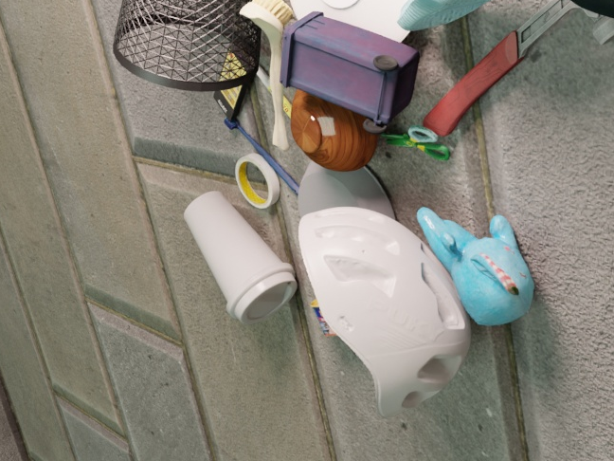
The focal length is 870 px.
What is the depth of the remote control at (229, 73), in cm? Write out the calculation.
Edges: (239, 57), (224, 118)
Real size parallel to the image plane ≈ 10.0 cm
Apparent size = √((239 - 224)² + (118 - 57)²) = 63 px
Depth = focal length × real size / apparent size = 870 × 10.0 / 63 = 138.1 cm
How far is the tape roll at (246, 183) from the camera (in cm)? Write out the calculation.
Edges: (240, 157), (273, 204)
Real size parallel to the image plane ≈ 9.6 cm
Apparent size = √((273 - 240)² + (204 - 157)²) = 57 px
Depth = focal length × real size / apparent size = 870 × 9.6 / 57 = 146.5 cm
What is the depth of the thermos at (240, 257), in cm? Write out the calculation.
Edges: (210, 191), (267, 316)
Real size parallel to the image plane ≈ 23.8 cm
Apparent size = √((267 - 210)² + (316 - 191)²) = 137 px
Depth = focal length × real size / apparent size = 870 × 23.8 / 137 = 151.1 cm
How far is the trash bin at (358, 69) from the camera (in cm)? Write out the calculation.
Edges: (281, 44), (413, 92)
Real size parallel to the image plane ≈ 17.4 cm
Apparent size = √((413 - 281)² + (92 - 44)²) = 140 px
Depth = focal length × real size / apparent size = 870 × 17.4 / 140 = 108.1 cm
